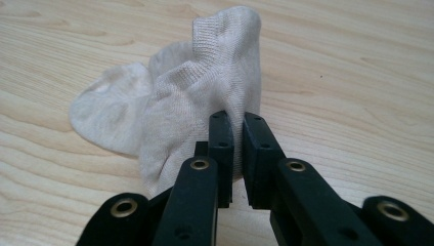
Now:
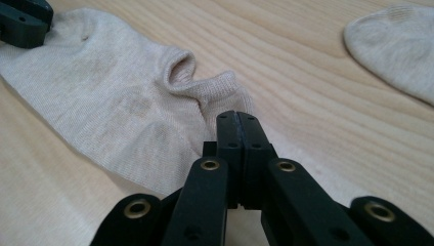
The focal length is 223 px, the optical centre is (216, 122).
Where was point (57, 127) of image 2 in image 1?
out of view
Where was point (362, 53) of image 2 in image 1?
[81, 125]
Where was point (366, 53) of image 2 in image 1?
[84, 125]
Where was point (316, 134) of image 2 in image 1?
[22, 219]
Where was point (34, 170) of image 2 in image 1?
out of view
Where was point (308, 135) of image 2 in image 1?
[14, 222]
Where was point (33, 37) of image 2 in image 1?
out of view
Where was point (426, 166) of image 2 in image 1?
hidden
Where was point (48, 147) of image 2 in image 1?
out of view
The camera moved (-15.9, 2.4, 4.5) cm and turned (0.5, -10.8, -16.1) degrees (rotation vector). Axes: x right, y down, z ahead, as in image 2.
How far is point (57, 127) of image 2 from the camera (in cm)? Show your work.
In image 1: out of view, so can't triangulate
Depth: about 10.9 cm
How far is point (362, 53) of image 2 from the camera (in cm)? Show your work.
In image 1: (81, 125)
Lens distortion: small
With the camera's turn undone = (81, 125) rotated by (-0.5, 10.8, 16.1) degrees = (136, 98)
Shift in x = 136 - 362 = -226 px
Pixels from centre = 136 - 216 = -80 px
Depth = (focal length * move right - pixels from centre * move ahead) / shift = (223 * (-15.9) - (-80) * 4.5) / (-226) = (-3545.7 - (-360)) / (-226) = -3185.7 / (-226) = 14.1 cm
